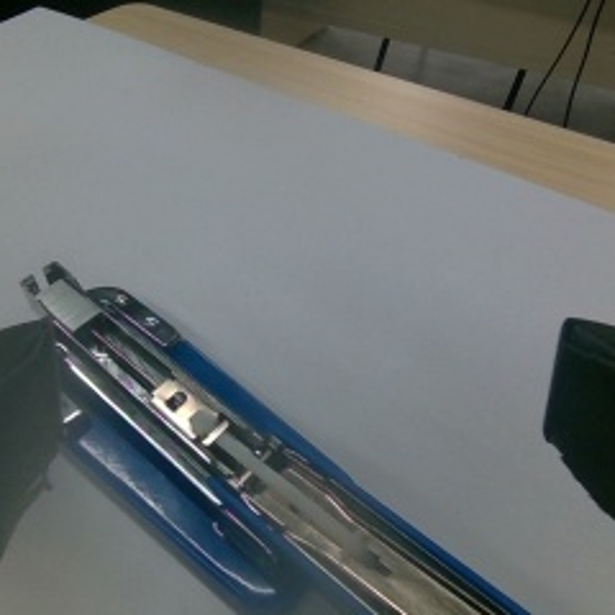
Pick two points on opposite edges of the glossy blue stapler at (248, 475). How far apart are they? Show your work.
True size ≈ 4.8 cm
Endpoints: (184, 556), (289, 426)
Apparent size = sqrt((289 - 184)^2 + (556 - 426)^2) = 167 px
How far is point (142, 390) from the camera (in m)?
0.171
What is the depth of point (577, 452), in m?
0.089
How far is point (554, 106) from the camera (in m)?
1.224
